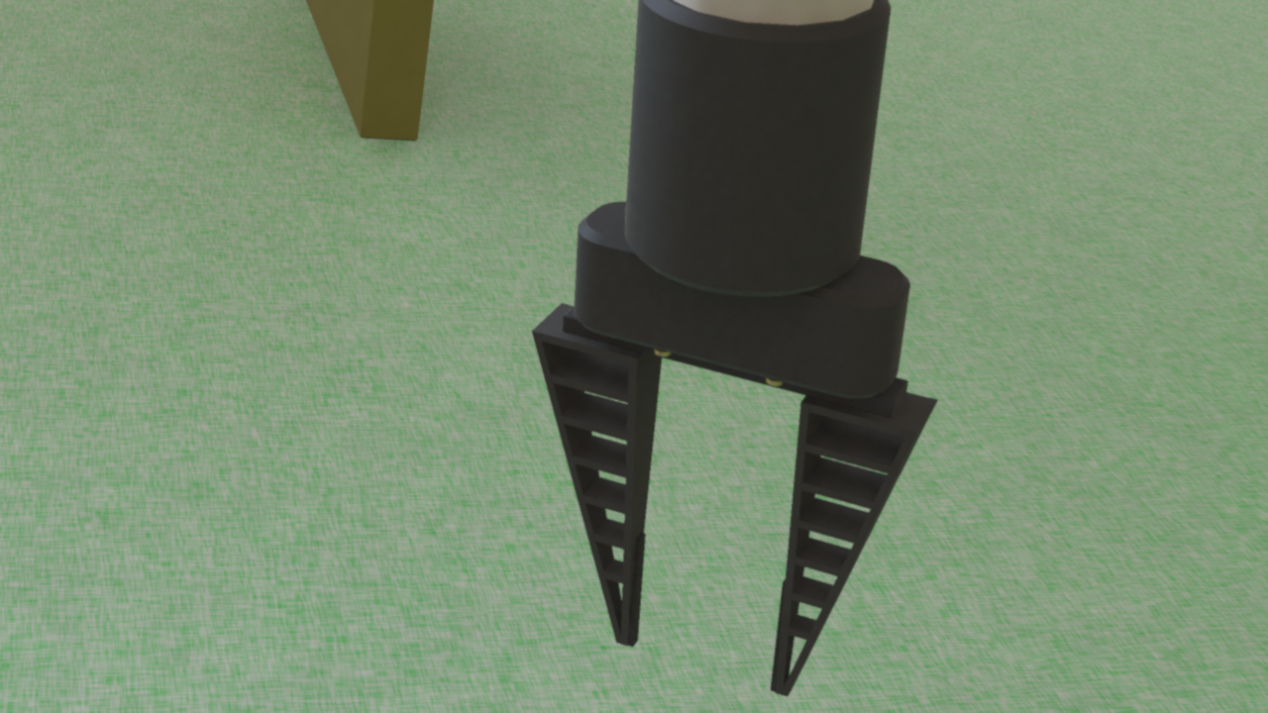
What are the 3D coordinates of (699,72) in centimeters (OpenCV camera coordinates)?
(1.6, -7.1, 49.1)

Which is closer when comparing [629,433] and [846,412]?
[846,412]

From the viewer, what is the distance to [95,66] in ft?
10.812

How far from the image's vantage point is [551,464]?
2.333 meters

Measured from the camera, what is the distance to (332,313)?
102.46 inches

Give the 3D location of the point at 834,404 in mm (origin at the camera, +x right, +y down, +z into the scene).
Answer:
(56, 13, 547)

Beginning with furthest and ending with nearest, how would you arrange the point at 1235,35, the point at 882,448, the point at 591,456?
1. the point at 1235,35
2. the point at 591,456
3. the point at 882,448

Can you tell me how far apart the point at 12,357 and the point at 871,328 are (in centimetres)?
200.3

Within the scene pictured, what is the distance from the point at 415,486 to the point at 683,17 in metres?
1.783

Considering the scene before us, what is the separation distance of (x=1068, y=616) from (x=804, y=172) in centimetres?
180.0

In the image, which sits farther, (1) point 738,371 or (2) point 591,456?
(2) point 591,456

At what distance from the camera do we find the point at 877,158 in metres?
3.510

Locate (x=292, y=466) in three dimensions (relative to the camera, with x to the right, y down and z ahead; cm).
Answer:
(-38.9, 12.6, 223.4)

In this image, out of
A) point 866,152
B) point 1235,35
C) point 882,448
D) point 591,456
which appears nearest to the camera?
point 866,152

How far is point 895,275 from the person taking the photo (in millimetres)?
535

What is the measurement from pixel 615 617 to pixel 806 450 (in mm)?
101

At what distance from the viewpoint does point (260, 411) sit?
2.336 metres

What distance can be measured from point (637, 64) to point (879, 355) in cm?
10.2

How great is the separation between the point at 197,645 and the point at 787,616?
55.61 inches

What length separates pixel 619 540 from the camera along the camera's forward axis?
0.603 metres

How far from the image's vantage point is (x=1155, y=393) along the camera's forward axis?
2.793m

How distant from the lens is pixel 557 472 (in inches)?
91.26
